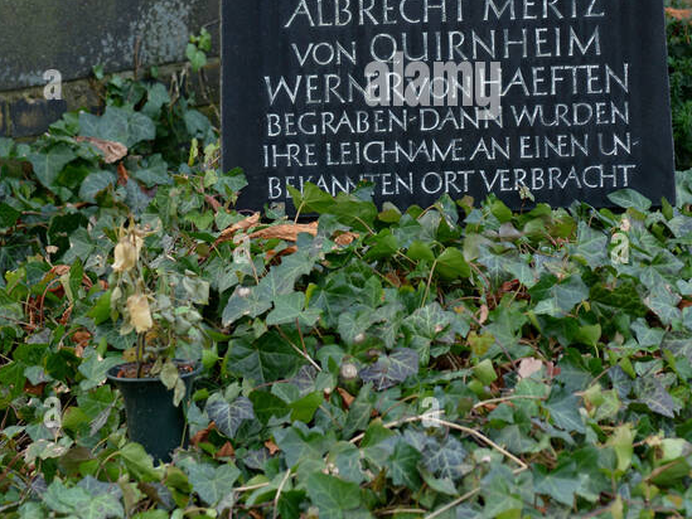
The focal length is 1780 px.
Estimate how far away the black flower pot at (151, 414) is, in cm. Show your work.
Edge pixels: (130, 365), (165, 462)
Physical size ≈ 22.8 cm
Size in the image = √((165 − 130)² + (462 − 365)²) = 103 px
Depth = focal length × physical size ÷ size in the image = 1780 × 22.8 ÷ 103 = 394.0 cm
